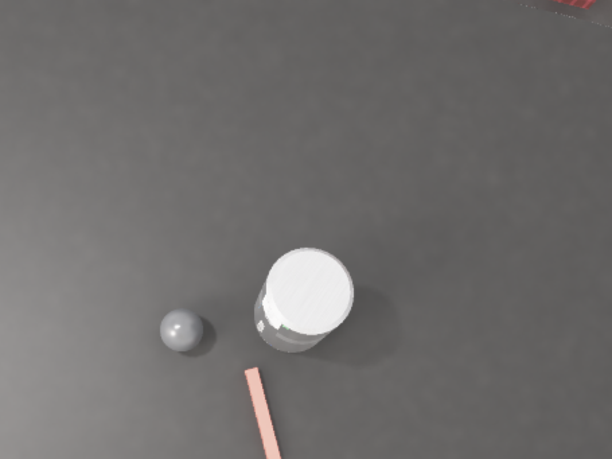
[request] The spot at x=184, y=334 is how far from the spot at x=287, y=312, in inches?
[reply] 4.3
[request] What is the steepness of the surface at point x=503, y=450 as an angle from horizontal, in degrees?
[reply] 0
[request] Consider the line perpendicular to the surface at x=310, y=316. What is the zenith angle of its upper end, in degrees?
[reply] 0
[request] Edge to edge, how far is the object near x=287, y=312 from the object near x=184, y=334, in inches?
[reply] 2.0
